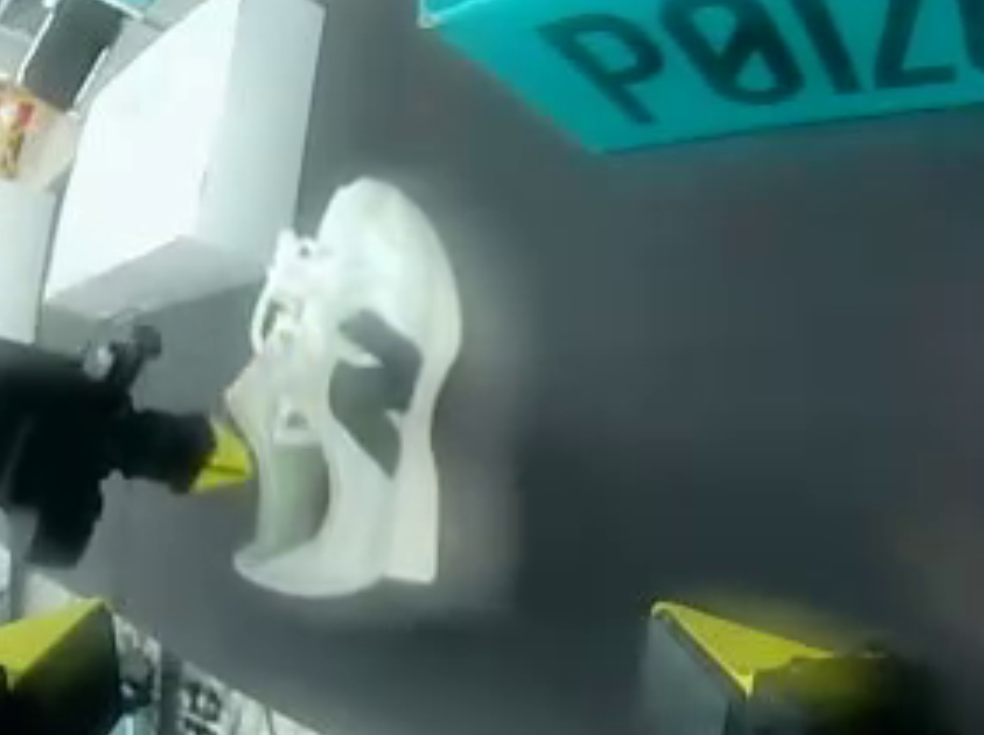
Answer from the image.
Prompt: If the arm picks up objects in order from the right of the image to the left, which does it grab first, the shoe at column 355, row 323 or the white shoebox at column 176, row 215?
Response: the shoe

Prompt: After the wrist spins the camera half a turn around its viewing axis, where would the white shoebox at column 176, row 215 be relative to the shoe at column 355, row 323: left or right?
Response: right

